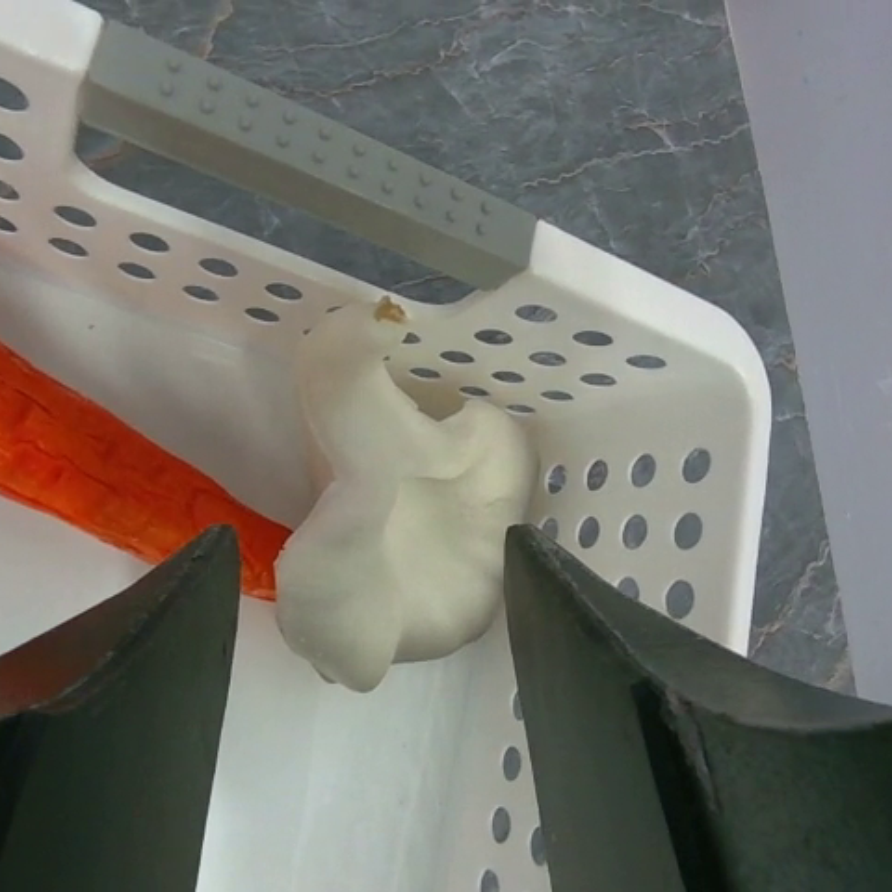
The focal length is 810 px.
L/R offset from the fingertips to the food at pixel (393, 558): right by 0.4cm
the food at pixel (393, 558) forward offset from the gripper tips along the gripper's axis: 1.5cm
